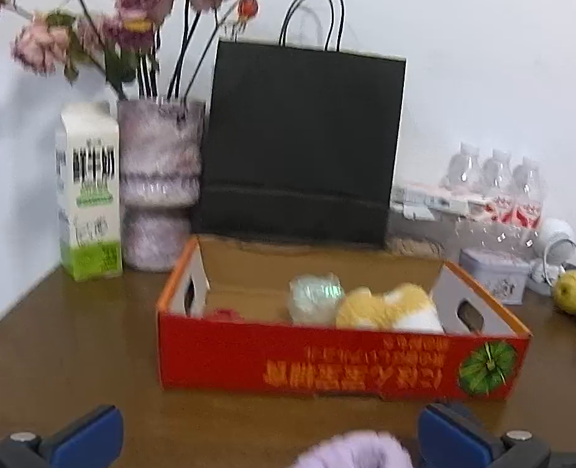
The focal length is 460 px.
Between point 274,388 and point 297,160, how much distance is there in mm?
337

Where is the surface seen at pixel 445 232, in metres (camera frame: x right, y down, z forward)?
(0.233, -0.006, 0.663)

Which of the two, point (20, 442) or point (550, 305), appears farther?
point (550, 305)

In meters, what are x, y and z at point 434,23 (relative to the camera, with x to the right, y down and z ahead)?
(0.239, -0.353, 0.685)

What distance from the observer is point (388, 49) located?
0.695 meters

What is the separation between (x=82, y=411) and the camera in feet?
1.051

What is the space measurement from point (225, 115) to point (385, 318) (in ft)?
1.105

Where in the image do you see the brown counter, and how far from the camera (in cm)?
(26,365), 36.8 cm

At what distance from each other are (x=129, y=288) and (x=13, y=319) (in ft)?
0.533

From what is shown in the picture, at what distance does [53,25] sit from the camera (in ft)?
1.500

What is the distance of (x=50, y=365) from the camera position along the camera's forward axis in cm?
37.6

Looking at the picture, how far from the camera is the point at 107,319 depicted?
47.9cm

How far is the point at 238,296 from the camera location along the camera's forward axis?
1.872ft

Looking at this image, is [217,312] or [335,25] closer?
[217,312]

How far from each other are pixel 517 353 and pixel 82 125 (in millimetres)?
558

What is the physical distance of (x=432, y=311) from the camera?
17.19 inches

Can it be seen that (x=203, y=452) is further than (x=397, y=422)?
No

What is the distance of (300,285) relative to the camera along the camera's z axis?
0.493 metres
